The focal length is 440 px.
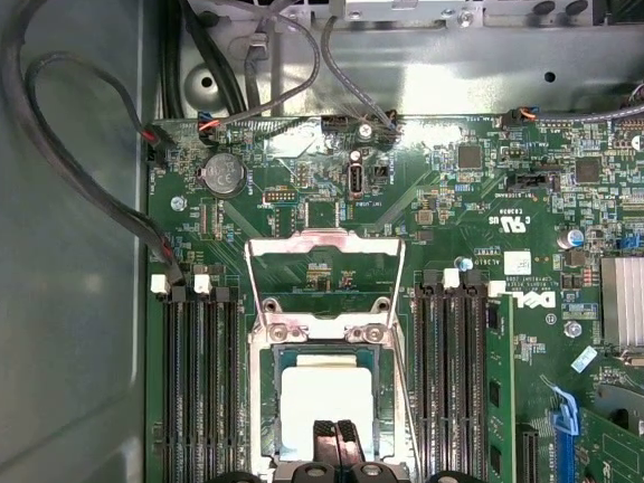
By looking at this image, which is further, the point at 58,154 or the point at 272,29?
the point at 272,29

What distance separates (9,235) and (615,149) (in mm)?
259

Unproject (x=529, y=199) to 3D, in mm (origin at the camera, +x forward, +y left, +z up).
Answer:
(219, -102, 21)

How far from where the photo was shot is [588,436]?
18.9 cm

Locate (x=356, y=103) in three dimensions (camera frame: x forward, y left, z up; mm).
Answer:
(237, -18, 73)

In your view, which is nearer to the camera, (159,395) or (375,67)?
(159,395)

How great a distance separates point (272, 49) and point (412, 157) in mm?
97

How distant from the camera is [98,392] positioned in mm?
177

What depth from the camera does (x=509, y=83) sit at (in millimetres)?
237

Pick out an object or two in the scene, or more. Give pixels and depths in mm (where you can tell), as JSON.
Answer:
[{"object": "thin silvery cpu cover", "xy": [322, 244]}, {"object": "green motherboard", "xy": [461, 225], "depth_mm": 219}]

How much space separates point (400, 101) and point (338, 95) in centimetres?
3.4

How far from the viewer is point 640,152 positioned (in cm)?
22.0

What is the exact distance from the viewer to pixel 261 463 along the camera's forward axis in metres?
0.210

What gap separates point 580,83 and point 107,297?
25.9 cm

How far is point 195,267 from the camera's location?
8.63 inches

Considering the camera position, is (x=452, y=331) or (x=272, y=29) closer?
(x=452, y=331)

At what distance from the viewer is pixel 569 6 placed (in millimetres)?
236

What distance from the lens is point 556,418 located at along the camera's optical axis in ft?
0.681
